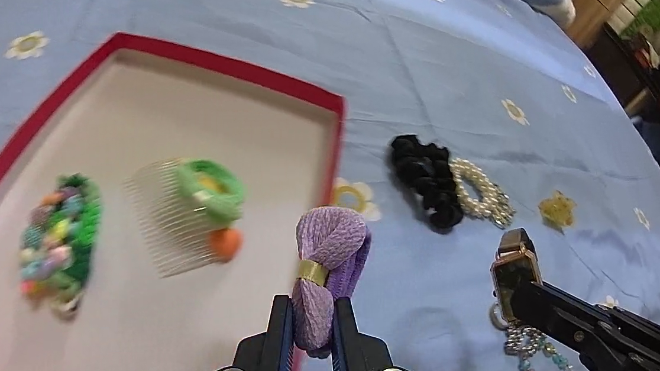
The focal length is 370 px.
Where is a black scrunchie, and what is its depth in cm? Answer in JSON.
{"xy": [425, 181], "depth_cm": 27.4}
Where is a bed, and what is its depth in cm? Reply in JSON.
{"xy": [446, 63], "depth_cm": 43.7}
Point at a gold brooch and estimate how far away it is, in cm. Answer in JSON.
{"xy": [558, 210], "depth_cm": 32.8}
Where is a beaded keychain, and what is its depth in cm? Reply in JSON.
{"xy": [543, 364], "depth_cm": 23.5}
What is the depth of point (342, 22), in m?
0.406
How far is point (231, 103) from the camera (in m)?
0.283
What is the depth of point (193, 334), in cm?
18.2
